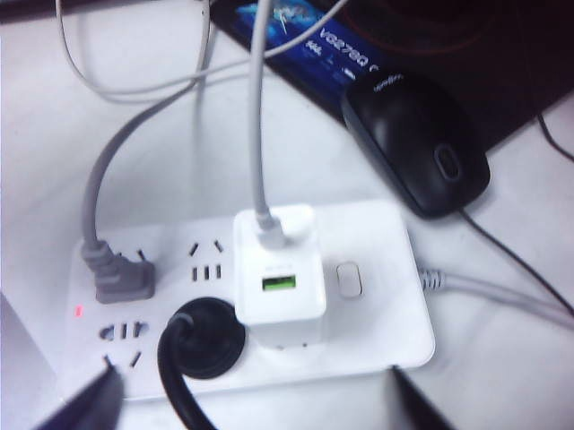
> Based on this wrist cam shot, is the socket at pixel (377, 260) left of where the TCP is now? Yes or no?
No
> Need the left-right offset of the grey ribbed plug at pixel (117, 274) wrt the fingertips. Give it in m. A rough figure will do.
Something like 0.08 meters to the left.
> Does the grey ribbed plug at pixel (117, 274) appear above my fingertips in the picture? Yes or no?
Yes.
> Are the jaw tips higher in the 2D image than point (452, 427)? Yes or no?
Yes.
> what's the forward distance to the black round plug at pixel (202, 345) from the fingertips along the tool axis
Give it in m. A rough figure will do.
0.07 meters more.
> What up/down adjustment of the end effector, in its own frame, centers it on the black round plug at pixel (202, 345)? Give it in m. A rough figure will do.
It's 0.07 meters down.
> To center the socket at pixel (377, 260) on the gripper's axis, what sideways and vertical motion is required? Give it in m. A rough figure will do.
It's 0.05 meters to the right and 0.05 meters down in the gripper's frame.
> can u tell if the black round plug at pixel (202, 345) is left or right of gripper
left
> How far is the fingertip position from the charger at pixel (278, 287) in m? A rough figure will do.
It's 0.05 meters.
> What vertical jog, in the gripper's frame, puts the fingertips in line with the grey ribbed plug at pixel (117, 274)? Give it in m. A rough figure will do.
Move the gripper 0.05 meters down.
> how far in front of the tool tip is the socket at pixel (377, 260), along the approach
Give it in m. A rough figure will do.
0.11 meters ahead.
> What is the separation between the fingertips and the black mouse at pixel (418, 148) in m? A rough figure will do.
0.18 meters from the fingertips.
